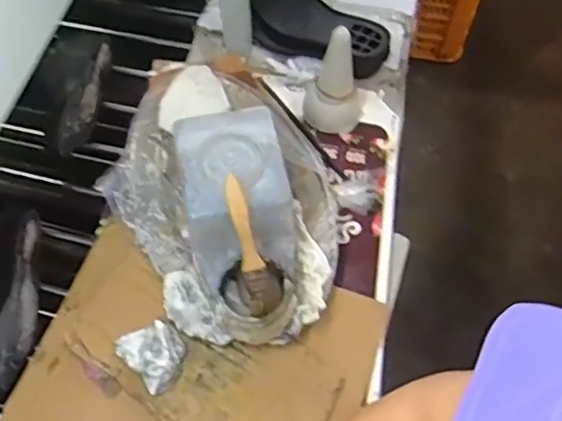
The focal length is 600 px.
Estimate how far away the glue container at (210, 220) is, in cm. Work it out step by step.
Endpoints: (184, 118), (217, 293)
Actual size: about 17.5 cm
Apparent size = sqrt((217 - 184)^2 + (293 - 118)^2) = 178 px
Distance from the camera = focal length * actual size / apparent size = 600 * 17.5 / 178 = 59.0 cm
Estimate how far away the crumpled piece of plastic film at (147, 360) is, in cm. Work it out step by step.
Endpoints: (122, 335), (167, 389)
Actual size: about 6.7 cm
Apparent size = sqrt((167 - 122)^2 + (389 - 335)^2) = 70 px
Distance from the camera = focal length * actual size / apparent size = 600 * 6.7 / 70 = 57.4 cm
